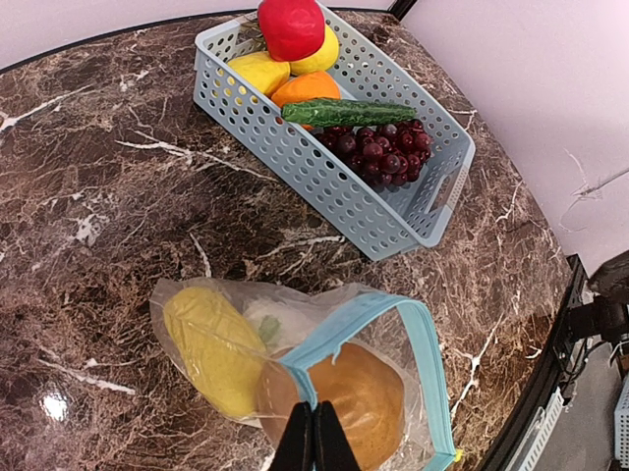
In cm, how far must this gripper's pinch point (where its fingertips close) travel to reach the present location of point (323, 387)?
3.2

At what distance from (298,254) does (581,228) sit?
26.96 inches

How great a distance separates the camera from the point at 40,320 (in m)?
0.21

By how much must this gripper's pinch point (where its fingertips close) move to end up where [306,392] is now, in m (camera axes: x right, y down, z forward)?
(-0.002, -0.011, -0.006)

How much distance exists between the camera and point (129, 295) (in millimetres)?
247

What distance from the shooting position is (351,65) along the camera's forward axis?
0.41m

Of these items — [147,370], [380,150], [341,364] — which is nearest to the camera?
[341,364]

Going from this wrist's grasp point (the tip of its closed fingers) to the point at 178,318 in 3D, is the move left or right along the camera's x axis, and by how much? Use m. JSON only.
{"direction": "left", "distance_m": 0.081}

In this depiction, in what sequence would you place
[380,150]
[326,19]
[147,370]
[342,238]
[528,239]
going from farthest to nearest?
1. [528,239]
2. [326,19]
3. [342,238]
4. [380,150]
5. [147,370]

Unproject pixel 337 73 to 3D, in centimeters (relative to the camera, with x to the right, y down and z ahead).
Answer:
(4.4, -22.6, 42.6)

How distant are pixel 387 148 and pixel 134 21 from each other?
383mm

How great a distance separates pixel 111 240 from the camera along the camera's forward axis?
0.837 feet

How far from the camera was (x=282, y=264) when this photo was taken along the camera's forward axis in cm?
31.3

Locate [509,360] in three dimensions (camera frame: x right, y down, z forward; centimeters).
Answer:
(28.9, 17.5, 39.7)

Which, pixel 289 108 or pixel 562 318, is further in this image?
pixel 562 318

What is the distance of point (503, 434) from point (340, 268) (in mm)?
331

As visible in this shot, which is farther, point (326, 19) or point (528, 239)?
point (528, 239)

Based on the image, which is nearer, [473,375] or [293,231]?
[293,231]

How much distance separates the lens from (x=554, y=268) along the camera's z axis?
1.767 feet

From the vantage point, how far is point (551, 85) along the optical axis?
1.692ft

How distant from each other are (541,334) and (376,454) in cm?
48.2

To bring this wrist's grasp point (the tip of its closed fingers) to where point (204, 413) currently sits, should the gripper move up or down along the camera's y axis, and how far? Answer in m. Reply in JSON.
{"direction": "down", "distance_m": 0.088}

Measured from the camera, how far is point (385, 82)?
400 mm

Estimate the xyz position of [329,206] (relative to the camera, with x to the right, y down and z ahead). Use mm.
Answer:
(23, -30, 329)

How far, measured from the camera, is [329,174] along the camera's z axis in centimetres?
29.3

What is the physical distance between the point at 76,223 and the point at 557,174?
0.83 metres

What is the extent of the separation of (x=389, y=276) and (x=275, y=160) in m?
0.17
